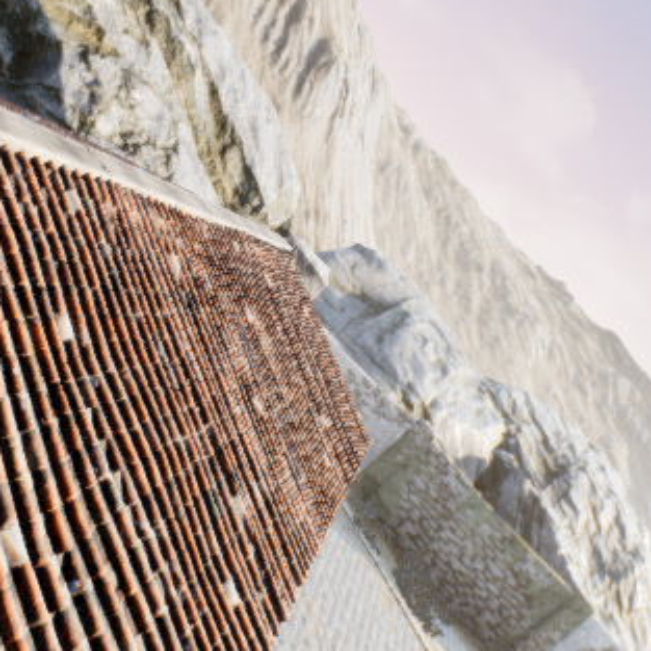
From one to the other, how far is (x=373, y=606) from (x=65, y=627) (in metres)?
14.1

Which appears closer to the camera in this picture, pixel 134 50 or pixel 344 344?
pixel 134 50

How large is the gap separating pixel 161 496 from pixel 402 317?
2095 cm

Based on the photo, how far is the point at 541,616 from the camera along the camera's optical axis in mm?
20396

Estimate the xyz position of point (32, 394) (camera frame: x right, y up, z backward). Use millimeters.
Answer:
(-1705, -382, -3785)

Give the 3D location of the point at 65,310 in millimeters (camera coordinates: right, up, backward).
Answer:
(-1754, 113, -4360)

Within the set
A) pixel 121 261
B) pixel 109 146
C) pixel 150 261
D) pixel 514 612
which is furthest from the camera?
pixel 514 612

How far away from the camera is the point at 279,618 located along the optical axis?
5.90m

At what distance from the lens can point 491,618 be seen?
2062 cm

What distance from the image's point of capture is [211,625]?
4.68 m

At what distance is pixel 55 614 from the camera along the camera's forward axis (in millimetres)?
3336

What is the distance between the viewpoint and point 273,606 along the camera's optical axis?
19.4 ft

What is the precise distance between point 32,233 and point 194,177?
12.5 meters

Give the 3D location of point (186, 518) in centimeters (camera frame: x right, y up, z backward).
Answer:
(-102, -137, -489)

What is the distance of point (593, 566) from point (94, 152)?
2657cm

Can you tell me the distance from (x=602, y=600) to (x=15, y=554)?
27.2 meters

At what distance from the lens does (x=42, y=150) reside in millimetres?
4833

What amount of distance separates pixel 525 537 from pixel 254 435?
1833cm

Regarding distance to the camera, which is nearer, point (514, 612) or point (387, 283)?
point (514, 612)

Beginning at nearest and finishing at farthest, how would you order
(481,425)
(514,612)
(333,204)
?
1. (514,612)
2. (481,425)
3. (333,204)

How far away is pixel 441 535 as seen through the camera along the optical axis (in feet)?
68.1

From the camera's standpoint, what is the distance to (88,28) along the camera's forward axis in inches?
575

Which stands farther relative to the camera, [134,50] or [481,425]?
[481,425]
